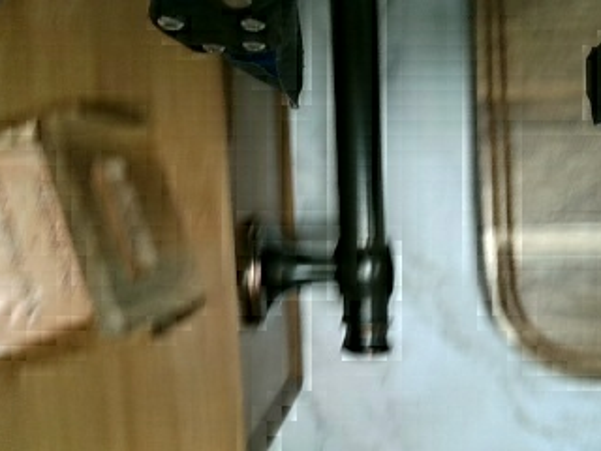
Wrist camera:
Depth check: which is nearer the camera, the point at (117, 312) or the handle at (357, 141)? The point at (117, 312)
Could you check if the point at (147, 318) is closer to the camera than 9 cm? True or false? False
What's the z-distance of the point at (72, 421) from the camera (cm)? 24.2 cm
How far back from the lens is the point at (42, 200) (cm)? 19.1 cm
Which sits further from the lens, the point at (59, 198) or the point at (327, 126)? The point at (327, 126)
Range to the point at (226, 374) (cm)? 22.7 cm
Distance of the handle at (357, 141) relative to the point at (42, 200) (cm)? 12.8 cm
